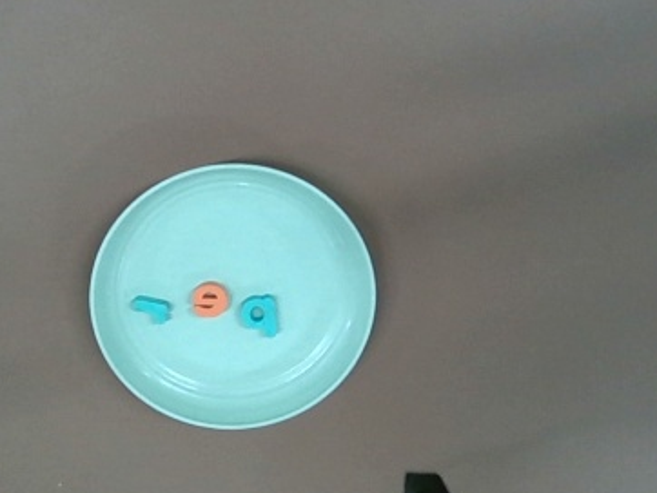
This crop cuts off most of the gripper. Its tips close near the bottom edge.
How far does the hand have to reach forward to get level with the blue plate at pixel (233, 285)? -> Roughly 342 millimetres
